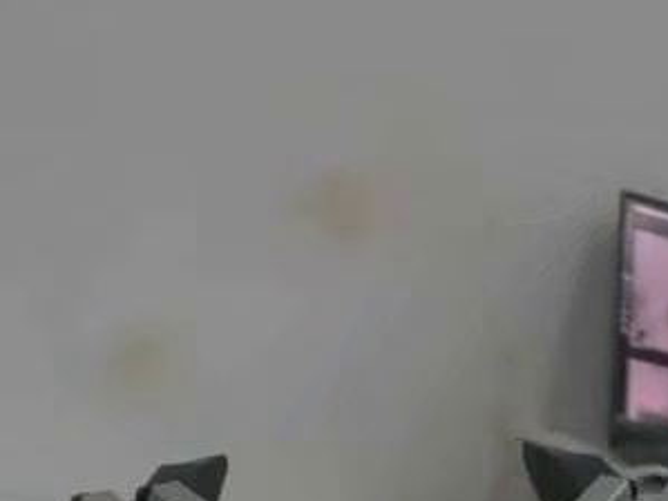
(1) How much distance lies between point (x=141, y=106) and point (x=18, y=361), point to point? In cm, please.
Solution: ~25.2 centimeters
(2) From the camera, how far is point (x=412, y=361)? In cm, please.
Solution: ~73.5 centimeters
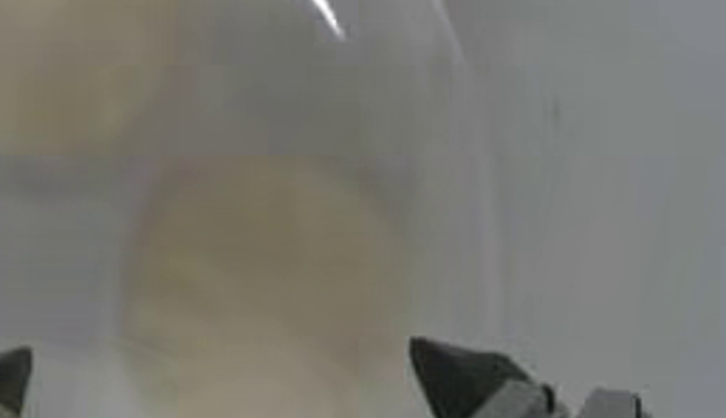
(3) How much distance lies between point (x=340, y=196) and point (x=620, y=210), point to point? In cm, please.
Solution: ~11.1 centimeters
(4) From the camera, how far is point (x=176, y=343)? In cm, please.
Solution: ~25.6 centimeters
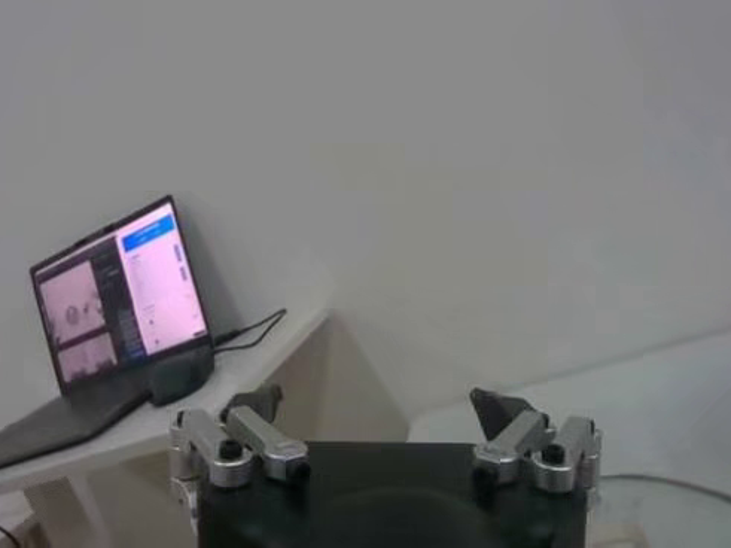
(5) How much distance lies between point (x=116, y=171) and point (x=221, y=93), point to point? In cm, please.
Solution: ~23.7 centimeters
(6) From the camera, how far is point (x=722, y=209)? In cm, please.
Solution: ~57.7 centimeters
